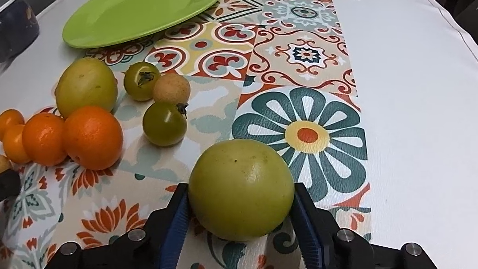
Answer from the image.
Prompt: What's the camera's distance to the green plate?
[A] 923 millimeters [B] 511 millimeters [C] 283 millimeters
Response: [C]

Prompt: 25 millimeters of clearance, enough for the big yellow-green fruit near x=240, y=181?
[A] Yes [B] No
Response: [B]

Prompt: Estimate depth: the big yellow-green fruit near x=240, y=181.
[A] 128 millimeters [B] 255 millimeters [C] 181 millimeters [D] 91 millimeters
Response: [D]

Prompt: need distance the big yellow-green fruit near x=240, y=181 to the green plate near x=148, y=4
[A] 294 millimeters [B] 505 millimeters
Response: [A]

